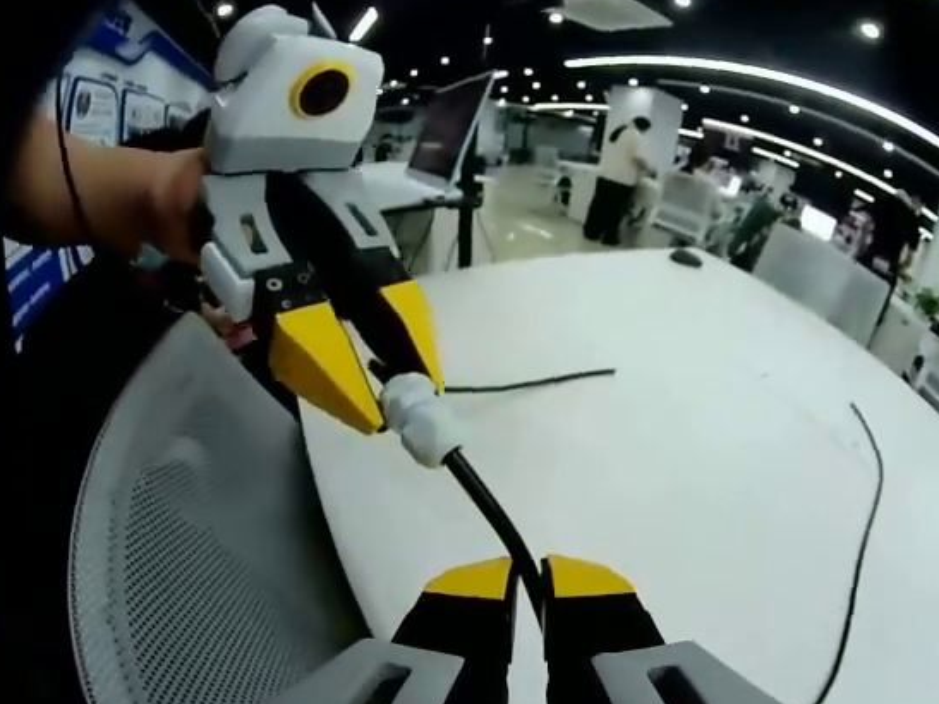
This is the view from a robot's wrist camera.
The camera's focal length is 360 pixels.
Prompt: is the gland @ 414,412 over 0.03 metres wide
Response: nope

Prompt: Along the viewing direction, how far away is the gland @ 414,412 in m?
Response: 0.109

